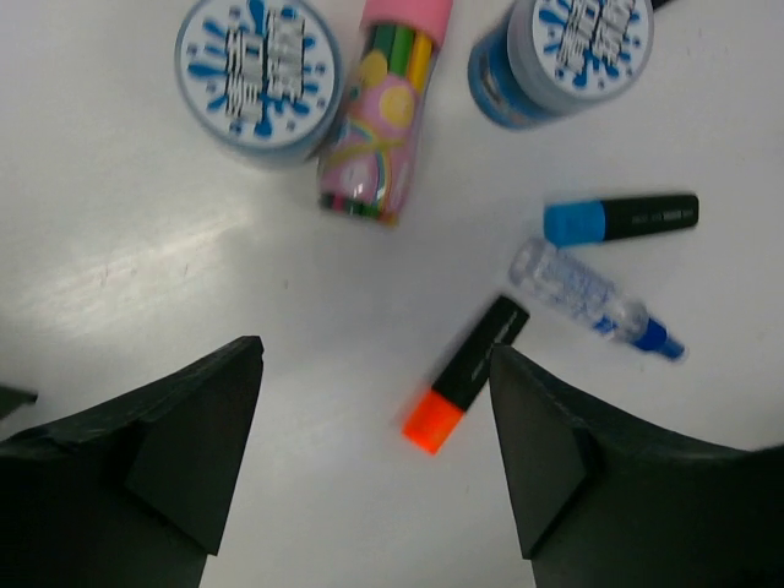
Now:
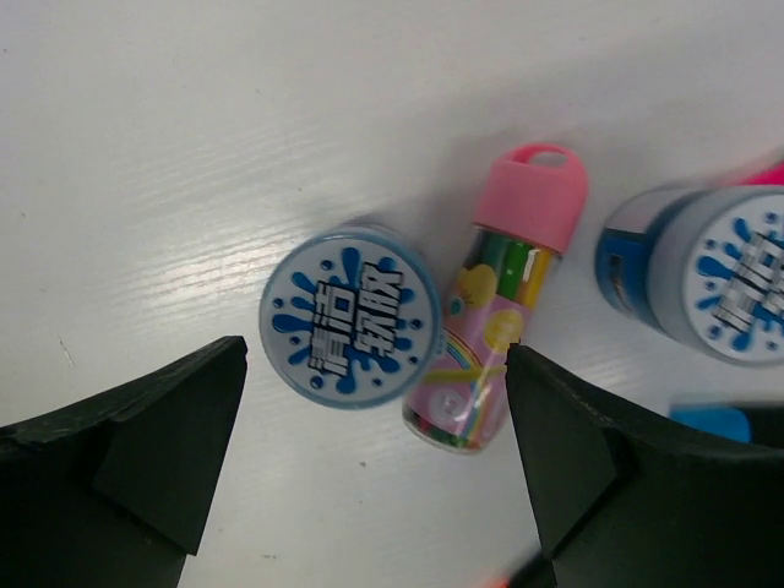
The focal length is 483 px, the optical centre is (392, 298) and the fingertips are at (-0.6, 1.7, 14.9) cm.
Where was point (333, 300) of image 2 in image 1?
[243, 50]
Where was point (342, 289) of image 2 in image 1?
[251, 39]
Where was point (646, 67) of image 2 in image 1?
out of view
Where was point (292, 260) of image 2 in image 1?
[202, 8]
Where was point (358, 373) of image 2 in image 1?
[272, 119]
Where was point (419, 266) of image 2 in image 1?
[318, 17]
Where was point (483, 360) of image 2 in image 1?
[383, 135]
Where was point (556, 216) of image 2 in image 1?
[430, 5]
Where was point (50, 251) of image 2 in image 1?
out of view
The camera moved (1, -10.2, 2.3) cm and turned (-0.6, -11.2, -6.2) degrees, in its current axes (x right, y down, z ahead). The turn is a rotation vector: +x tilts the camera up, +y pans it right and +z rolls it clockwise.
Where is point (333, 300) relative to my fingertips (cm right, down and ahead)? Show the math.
In image 1: (243, 50)
Lens distortion: small
With the camera's turn undone = (243, 50) rotated by (0.6, 11.2, 6.2) degrees = (368, 43)
Parallax in y = 43 - 300 = -257 px
Pixels from centre = 43 - 298 = -255 px
Depth = (focal length × move down - pixels from centre × move ahead) / parallax = (483 × (-10.2) - (-255) × 2.3) / (-257) = (-4926.6 - (-586.5)) / (-257) = -4340.1 / (-257) = 16.9 cm
Right of the camera = (x - centre x) × depth / focal length = (333 - 392) × 16.9 / 483 = -2.1 cm
Down from the camera = (y - centre y) × depth / focal length = (300 - 298) × 16.9 / 483 = 0.1 cm
Offset = (right, down, depth) - fingertips = (-2.1, 0.1, 16.9) - (-0.6, 1.7, 14.9) = (-1.5, -1.6, 2.0) cm
Would closing now pinch that exact spot? no
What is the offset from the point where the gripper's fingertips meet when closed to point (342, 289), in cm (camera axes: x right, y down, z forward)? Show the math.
In image 1: (251, 39)
Lens distortion: small
With the camera's turn undone = (251, 39) rotated by (0.6, 11.2, 6.2) degrees = (376, 32)
Parallax in y = 32 - 289 = -257 px
Pixels from centre = 32 - 298 = -266 px
Depth = (focal length × move down - pixels from centre × move ahead) / parallax = (483 × (-10.2) - (-266) × 2.3) / (-257) = (-4926.6 - (-611.8)) / (-257) = -4314.8 / (-257) = 16.8 cm
Right of the camera = (x - centre x) × depth / focal length = (342 - 392) × 16.8 / 483 = -1.7 cm
Down from the camera = (y - centre y) × depth / focal length = (289 - 298) × 16.8 / 483 = -0.3 cm
Offset = (right, down, depth) - fingertips = (-1.7, -0.3, 16.8) - (-0.6, 1.7, 14.9) = (-1.1, -2.0, 1.9) cm
Would closing now pinch that exact spot? no
